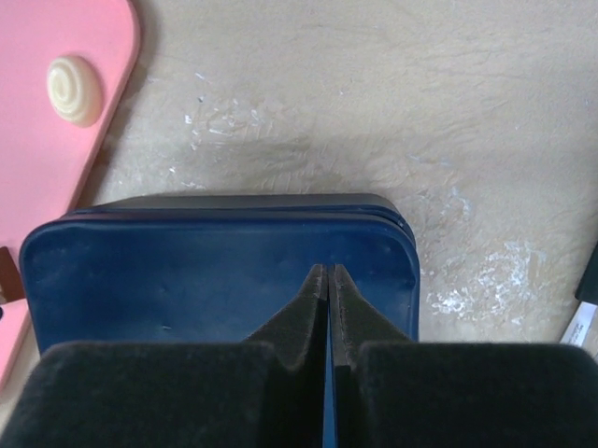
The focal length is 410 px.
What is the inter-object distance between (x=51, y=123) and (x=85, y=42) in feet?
0.170

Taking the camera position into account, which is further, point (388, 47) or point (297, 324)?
point (388, 47)

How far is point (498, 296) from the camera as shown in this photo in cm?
24.0

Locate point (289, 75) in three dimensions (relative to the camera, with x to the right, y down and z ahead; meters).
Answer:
(-0.005, -0.085, 0.233)

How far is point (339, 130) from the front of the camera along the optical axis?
235 mm

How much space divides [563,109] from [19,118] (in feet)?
1.040

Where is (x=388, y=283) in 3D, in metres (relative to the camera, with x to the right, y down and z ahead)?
(0.039, 0.026, 0.174)

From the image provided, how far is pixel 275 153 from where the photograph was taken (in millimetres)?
242

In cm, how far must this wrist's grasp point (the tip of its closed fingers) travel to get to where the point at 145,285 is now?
9.3

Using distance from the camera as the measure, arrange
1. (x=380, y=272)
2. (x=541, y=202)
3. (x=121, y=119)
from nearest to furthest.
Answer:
(x=380, y=272), (x=541, y=202), (x=121, y=119)

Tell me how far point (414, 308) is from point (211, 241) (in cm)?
9.5

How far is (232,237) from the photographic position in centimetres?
18.1

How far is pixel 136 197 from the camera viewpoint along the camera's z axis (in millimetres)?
256

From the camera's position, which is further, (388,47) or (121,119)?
(121,119)

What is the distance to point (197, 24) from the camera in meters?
0.234

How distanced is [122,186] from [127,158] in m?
0.018

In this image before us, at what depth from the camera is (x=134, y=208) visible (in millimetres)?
203

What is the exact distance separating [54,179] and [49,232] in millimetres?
82

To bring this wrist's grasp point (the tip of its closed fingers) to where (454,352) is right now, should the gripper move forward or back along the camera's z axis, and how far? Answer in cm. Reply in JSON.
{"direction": "back", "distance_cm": 11.6}

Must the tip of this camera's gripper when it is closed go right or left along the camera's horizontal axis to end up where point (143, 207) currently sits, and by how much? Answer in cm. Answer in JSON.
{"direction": "left", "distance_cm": 8.7}

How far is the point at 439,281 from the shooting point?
243 mm

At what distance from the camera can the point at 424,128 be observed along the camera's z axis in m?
0.228

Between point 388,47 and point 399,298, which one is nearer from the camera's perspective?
point 399,298

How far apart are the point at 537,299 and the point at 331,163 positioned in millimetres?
152

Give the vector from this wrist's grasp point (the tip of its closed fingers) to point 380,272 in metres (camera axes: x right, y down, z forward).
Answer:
(0.025, 0.003, 0.025)

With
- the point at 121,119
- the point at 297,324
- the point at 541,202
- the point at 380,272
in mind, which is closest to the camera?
the point at 297,324

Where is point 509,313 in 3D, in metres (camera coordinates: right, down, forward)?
(0.131, 0.056, 0.241)
